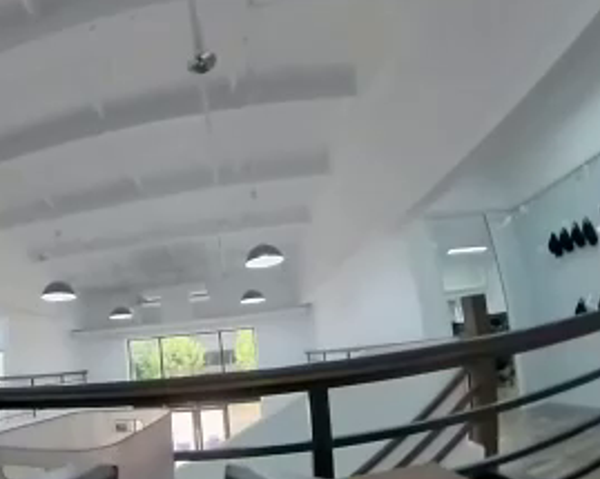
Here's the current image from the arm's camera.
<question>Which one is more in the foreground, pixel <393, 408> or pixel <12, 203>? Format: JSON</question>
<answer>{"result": "pixel <393, 408>"}</answer>
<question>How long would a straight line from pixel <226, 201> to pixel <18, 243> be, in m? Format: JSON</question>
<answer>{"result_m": 4.04}</answer>
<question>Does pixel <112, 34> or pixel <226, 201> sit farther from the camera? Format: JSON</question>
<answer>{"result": "pixel <226, 201>"}</answer>
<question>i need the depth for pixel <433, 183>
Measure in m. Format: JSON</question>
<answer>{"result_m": 2.93}</answer>
